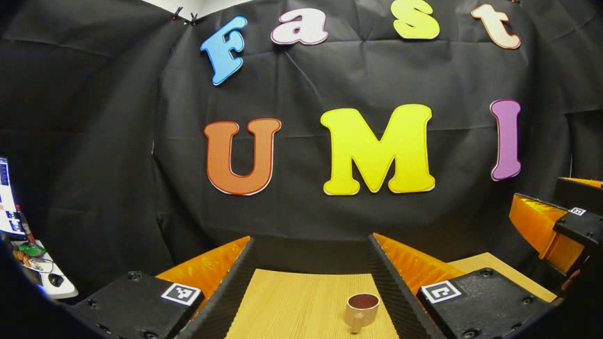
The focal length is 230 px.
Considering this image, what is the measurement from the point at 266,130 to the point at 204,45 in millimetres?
605

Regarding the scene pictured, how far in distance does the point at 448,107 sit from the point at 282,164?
0.571 metres

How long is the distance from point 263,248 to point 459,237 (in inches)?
26.01

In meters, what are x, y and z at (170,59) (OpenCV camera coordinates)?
(-0.640, -0.567, 0.798)

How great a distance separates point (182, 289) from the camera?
70mm

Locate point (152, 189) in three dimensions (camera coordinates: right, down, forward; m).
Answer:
(-0.589, 0.108, 0.738)

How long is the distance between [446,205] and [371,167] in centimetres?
28.3

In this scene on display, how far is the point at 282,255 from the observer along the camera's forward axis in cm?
68.9

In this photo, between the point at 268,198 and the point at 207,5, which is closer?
the point at 268,198

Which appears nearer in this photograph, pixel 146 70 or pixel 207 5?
pixel 146 70

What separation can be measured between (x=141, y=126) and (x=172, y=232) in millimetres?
495

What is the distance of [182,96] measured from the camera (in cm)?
77.6

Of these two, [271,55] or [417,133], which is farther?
[271,55]

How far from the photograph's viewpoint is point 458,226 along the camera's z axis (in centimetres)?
57.6

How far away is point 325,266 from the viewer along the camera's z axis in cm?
66.6

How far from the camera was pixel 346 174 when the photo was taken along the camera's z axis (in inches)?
25.20

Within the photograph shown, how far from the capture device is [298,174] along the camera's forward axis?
680mm

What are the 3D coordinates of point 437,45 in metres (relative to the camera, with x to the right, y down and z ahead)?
(0.477, -0.486, 0.559)

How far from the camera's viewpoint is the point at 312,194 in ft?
2.190

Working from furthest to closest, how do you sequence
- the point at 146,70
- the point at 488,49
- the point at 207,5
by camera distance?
the point at 207,5 > the point at 146,70 > the point at 488,49

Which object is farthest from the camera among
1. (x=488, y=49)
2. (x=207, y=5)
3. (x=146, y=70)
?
(x=207, y=5)

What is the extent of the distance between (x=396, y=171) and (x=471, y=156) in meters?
0.263

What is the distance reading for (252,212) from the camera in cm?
71.2
